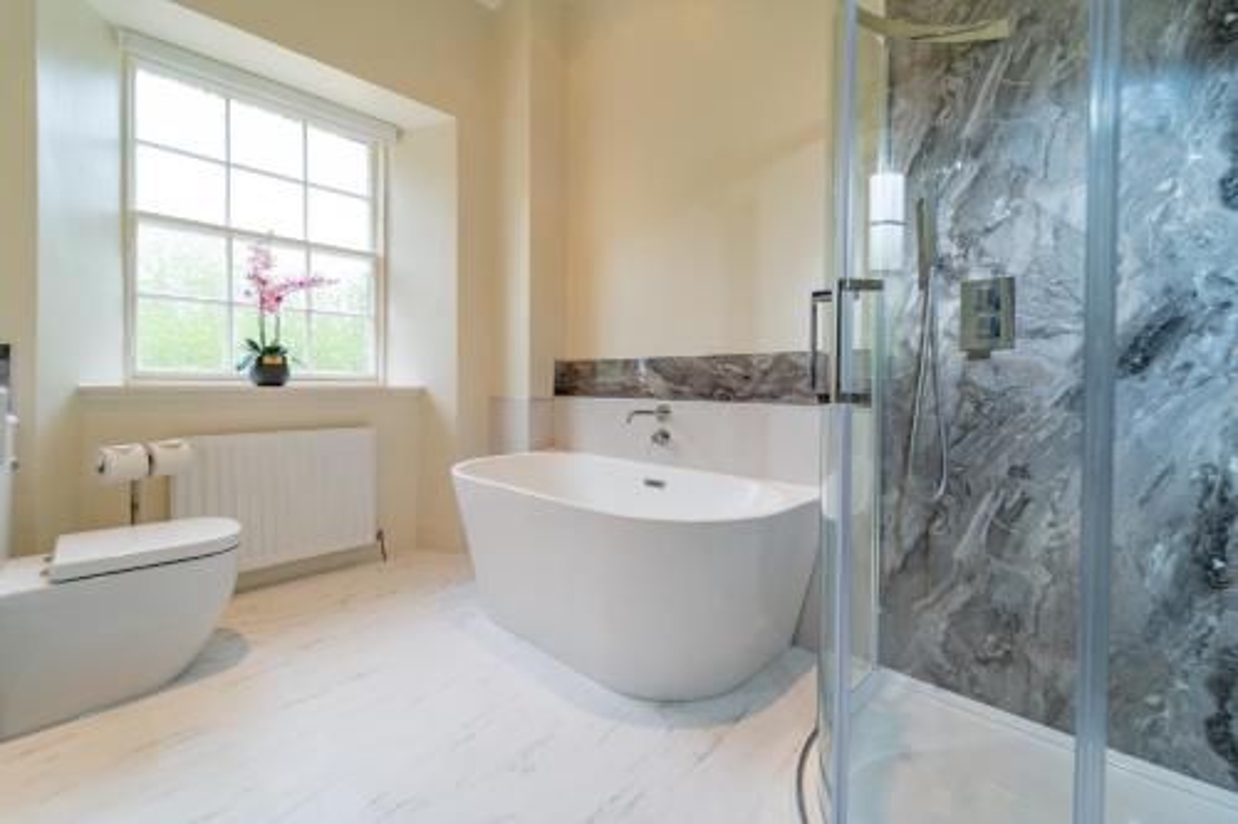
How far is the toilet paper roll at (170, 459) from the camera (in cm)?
213.2
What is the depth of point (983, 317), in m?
1.714
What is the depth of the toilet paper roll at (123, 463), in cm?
200.8
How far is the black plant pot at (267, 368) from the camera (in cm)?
263.5
